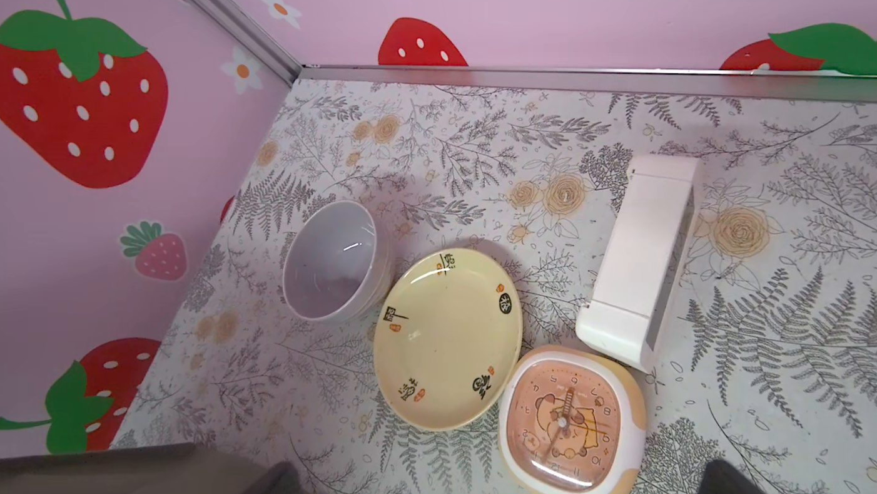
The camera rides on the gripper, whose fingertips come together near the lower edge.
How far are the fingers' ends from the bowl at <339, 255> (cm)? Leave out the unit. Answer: 38.9
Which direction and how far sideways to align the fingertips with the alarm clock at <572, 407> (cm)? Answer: right: 5.0
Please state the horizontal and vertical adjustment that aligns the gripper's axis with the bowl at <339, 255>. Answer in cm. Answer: left: 17.3 and down: 11.4
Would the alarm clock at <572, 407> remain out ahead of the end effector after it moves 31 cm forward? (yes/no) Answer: no
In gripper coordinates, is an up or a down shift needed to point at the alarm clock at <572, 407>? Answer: down
